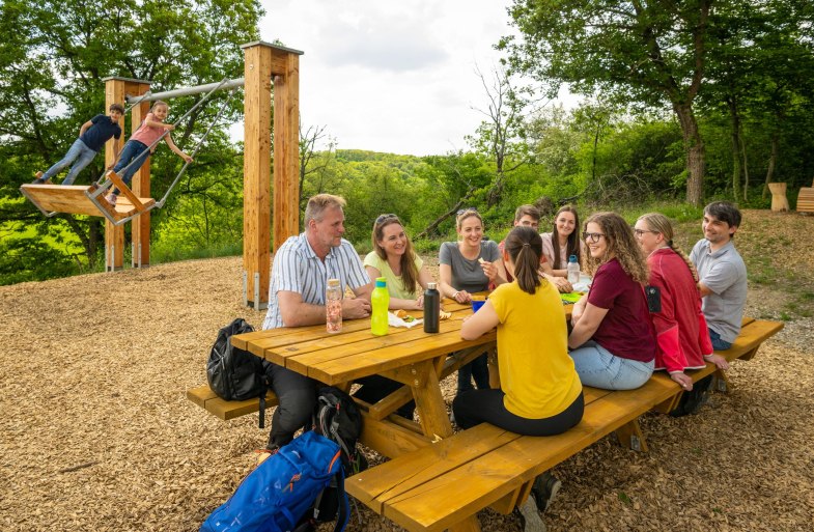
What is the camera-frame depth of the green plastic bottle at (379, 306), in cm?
268.6
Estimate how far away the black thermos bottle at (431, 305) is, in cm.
273.2
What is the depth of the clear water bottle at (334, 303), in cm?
272.8
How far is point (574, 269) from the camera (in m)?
4.039
